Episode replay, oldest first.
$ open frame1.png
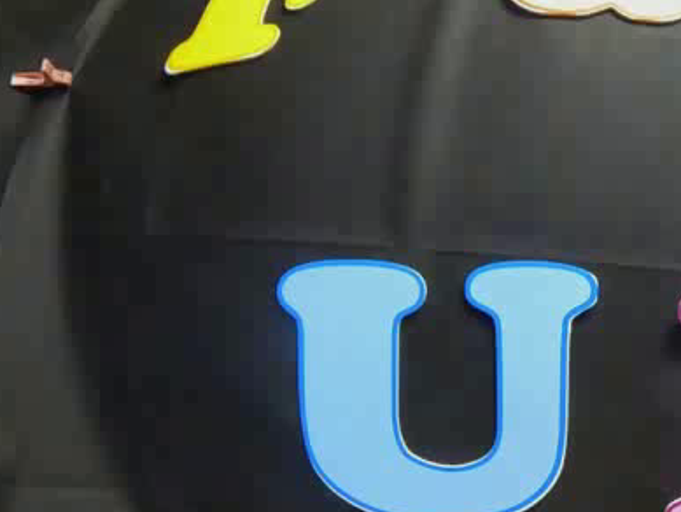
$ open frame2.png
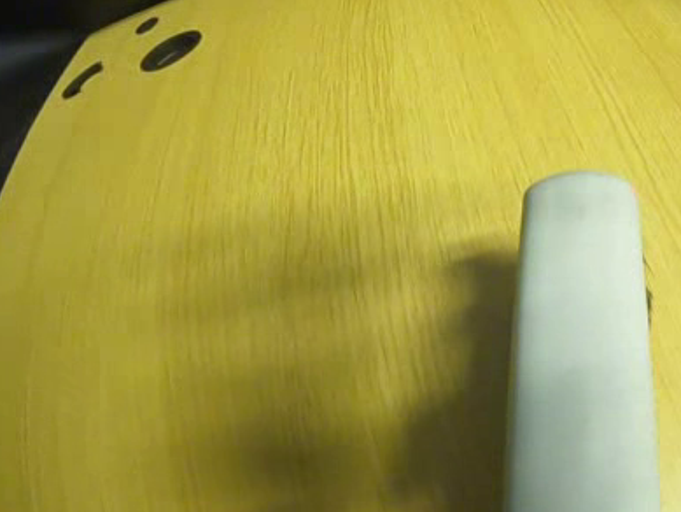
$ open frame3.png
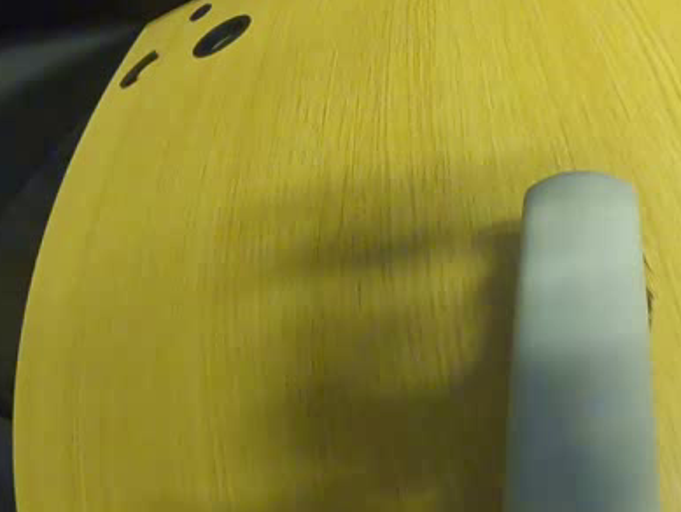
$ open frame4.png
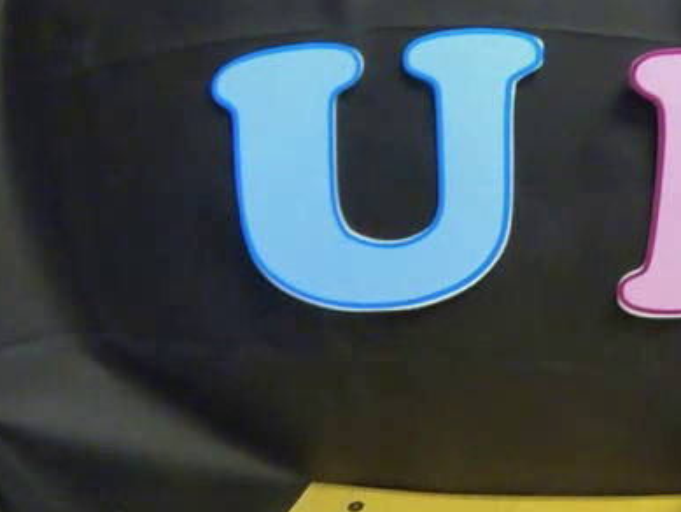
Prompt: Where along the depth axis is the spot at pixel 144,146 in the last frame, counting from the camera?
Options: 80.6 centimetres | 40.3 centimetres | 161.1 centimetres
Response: 40.3 centimetres

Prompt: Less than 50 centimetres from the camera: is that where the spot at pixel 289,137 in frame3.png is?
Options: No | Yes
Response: Yes

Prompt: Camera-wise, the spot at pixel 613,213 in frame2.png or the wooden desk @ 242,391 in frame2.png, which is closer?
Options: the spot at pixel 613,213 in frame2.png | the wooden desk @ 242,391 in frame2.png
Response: the spot at pixel 613,213 in frame2.png

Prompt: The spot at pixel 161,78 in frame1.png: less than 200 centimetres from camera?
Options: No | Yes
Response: Yes

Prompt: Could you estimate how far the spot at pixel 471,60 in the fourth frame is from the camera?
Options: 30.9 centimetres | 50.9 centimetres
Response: 30.9 centimetres

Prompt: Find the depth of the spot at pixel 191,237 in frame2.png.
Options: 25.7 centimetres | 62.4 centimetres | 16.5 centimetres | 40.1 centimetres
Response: 25.7 centimetres

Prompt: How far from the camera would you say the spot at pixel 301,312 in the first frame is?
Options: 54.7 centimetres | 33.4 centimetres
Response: 54.7 centimetres

